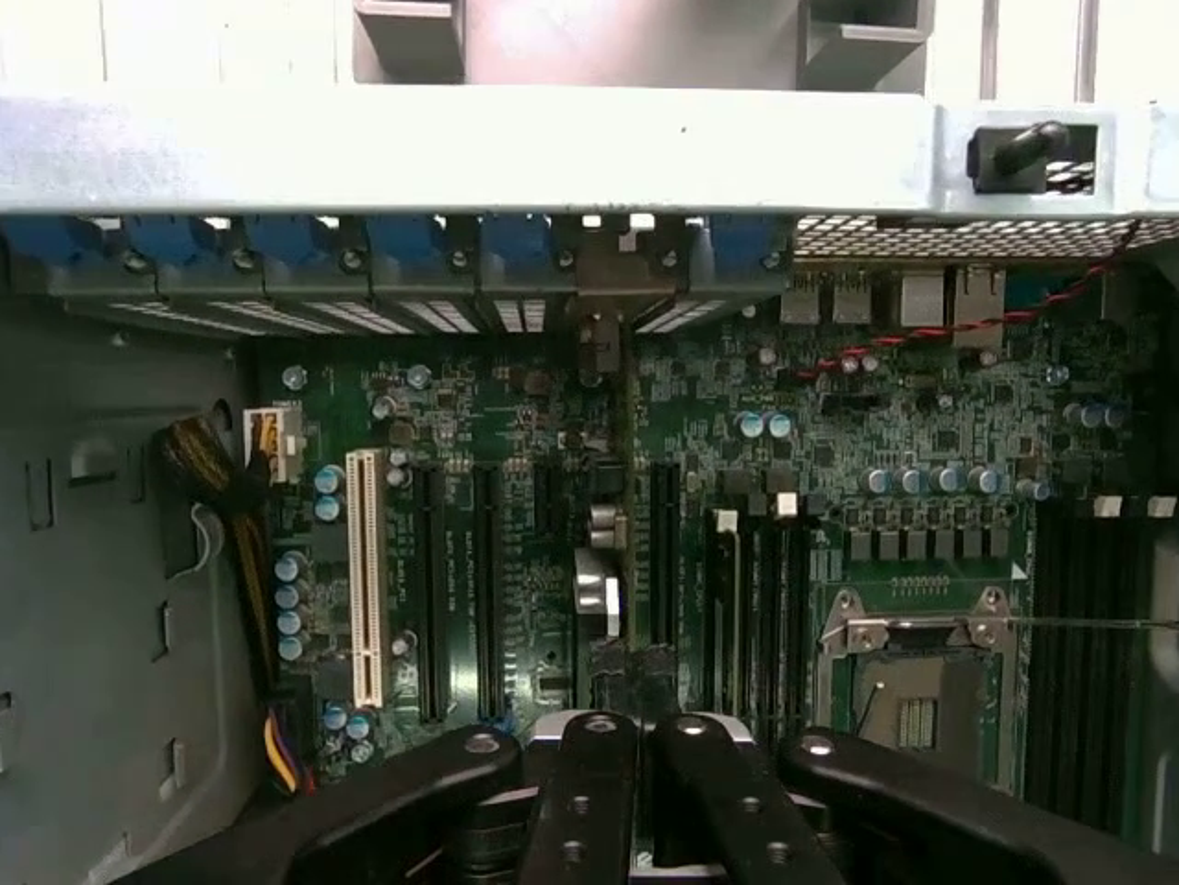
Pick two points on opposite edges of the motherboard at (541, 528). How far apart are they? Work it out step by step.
Real span ≈ 27.3 cm
Edges: (274, 524), (1034, 538)
Apparent span = sqrt((1034 - 274)^2 + (538 - 524)^2) = 760 px
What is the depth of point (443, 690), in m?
0.254
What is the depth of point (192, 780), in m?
0.206
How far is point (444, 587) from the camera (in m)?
0.253
